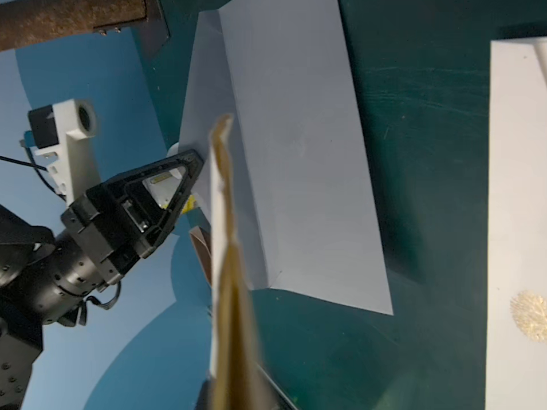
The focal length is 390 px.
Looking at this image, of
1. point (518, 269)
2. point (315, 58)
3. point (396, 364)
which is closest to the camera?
point (518, 269)

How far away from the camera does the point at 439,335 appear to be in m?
0.259

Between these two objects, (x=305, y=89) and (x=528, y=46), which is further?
(x=305, y=89)

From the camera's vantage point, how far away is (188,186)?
0.305 meters

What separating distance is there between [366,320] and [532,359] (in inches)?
4.94

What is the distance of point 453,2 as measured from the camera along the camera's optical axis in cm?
17.8

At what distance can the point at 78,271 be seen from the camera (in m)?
0.293

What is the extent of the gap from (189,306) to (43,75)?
1.682ft

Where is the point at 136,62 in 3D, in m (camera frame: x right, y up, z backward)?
(-0.266, 0.257, -0.697)

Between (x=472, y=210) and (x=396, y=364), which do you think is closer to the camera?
(x=472, y=210)

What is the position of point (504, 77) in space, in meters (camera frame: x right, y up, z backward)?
(0.092, 0.049, -0.172)

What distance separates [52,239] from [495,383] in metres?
0.312

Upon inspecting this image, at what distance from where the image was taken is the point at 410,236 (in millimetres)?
250

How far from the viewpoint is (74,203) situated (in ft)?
0.879

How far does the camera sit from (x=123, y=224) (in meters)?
0.285

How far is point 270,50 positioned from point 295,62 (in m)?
0.030

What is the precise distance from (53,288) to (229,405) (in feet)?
0.912

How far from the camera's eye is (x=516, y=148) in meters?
0.179

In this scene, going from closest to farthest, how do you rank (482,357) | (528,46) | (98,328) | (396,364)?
(528,46), (482,357), (396,364), (98,328)

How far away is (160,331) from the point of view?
0.795m

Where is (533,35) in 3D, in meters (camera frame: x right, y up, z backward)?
(0.096, 0.060, -0.159)

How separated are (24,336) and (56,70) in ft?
1.679

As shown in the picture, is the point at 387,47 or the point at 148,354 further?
the point at 148,354
